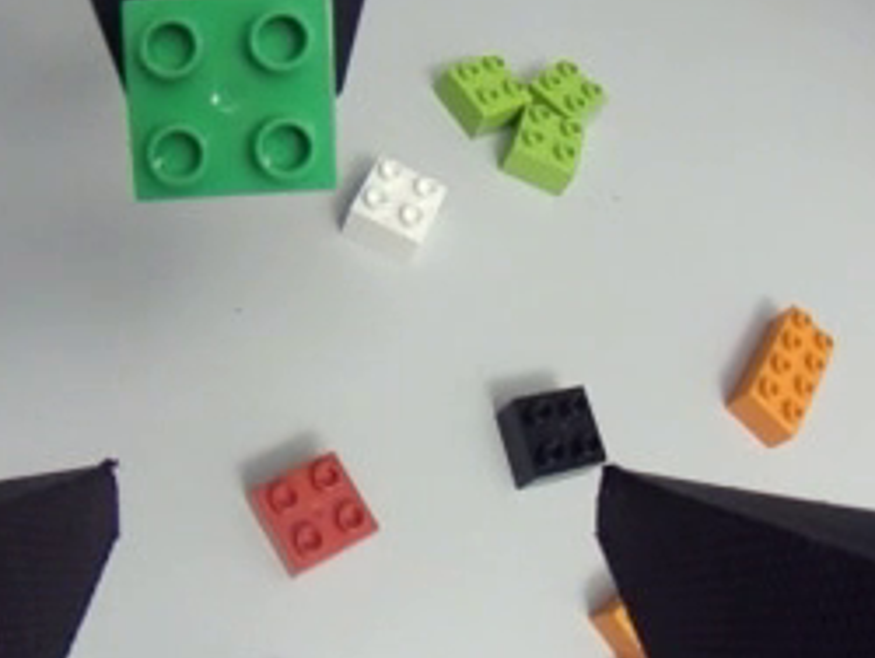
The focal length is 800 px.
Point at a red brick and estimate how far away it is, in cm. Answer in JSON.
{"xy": [313, 505], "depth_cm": 25.4}
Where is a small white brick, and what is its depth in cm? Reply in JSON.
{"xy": [400, 204], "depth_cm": 31.8}
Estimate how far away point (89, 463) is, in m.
0.262
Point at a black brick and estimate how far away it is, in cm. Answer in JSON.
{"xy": [547, 432], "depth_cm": 28.5}
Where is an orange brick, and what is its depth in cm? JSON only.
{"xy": [782, 376], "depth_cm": 32.2}
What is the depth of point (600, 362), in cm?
32.7
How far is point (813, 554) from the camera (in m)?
0.060
